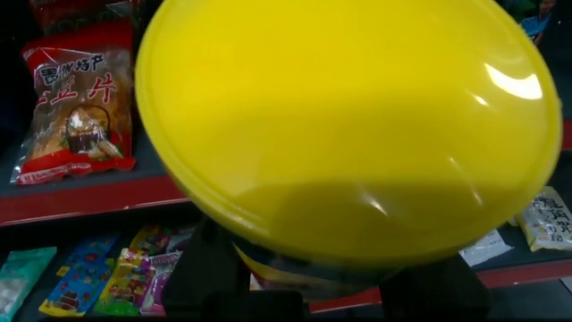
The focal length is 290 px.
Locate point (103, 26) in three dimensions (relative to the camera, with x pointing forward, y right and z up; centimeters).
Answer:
(49.3, -31.1, 24.1)

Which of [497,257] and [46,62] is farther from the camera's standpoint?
[497,257]

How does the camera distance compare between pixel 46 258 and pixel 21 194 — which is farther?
pixel 46 258

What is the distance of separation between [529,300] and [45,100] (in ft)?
4.671

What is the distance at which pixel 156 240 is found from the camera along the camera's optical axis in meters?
0.818

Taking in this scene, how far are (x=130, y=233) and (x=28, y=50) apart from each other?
533 millimetres

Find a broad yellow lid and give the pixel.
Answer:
(349, 125)

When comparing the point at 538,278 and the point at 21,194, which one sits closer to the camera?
the point at 21,194

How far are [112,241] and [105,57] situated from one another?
1.888ft

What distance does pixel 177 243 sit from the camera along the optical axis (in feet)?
2.618

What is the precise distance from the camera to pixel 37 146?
43.5 cm

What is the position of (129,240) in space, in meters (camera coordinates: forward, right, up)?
(0.834, -0.449, -0.209)

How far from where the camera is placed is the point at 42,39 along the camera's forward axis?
1.598 feet

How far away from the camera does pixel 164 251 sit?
779 mm

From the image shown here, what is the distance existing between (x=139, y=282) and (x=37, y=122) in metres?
0.447

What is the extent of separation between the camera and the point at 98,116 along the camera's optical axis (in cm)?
42.5

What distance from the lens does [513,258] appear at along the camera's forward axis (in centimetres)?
67.7

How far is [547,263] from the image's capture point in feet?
2.185
